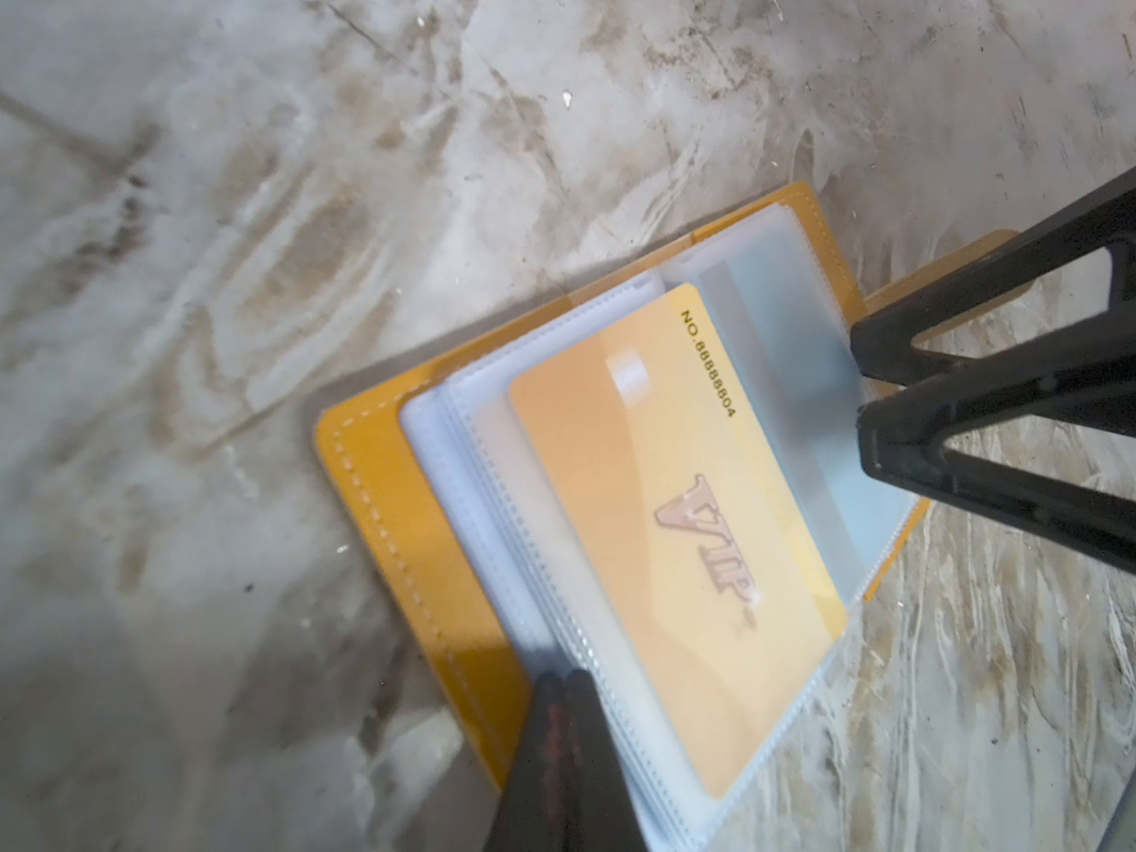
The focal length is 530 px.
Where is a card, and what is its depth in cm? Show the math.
Location: (643, 429)
Edge pixels: (597, 333), (785, 710)
Size in the image = sqrt((785 - 597)^2 + (710 - 333)^2) = 421 px
True size ≈ 8.7 cm
Depth = focal length * true size / size in the image = 530 * 8.7 / 421 = 11.0 cm
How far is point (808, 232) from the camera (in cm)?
16.3
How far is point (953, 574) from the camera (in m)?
0.176
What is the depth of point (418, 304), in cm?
10.3
